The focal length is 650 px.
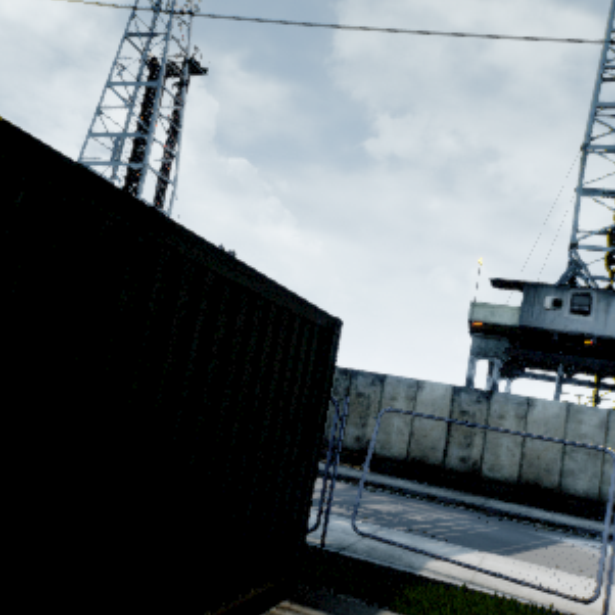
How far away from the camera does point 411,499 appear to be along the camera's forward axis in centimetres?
1866

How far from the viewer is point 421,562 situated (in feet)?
31.8

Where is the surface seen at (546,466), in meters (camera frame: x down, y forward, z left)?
(5.19, 21.08, -7.69)

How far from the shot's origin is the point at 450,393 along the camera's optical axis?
2252 cm

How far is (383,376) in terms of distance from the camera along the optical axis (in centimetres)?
2341

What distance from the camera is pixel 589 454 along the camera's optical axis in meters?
20.7

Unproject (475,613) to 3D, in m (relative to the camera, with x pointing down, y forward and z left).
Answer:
(3.50, 7.41, -1.90)

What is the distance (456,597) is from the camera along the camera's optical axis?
26.5 ft

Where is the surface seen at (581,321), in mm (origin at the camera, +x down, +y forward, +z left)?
(622, 24908, -10387)

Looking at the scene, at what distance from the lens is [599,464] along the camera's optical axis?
20.6 m

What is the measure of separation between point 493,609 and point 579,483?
1448 cm

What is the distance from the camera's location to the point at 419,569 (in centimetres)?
926

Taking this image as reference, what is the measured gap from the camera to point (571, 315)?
25.1m
